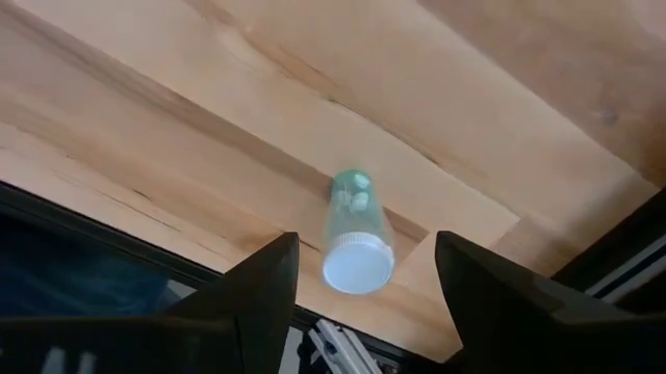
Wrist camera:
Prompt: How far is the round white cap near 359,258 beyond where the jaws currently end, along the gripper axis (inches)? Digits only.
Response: 0.2

